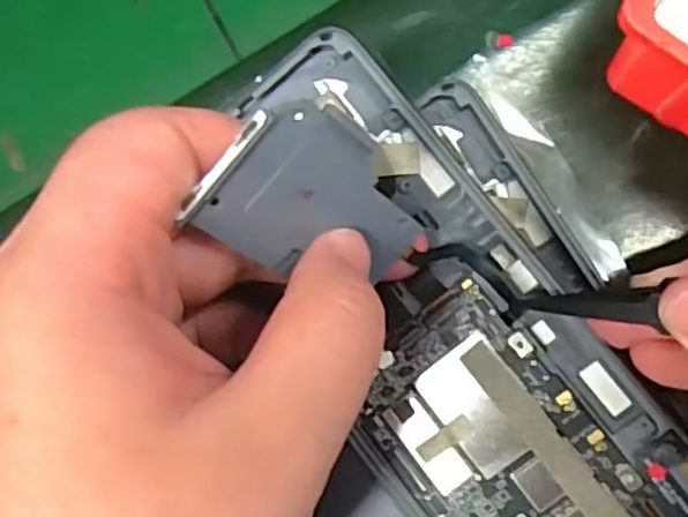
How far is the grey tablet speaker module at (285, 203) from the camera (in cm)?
14.7
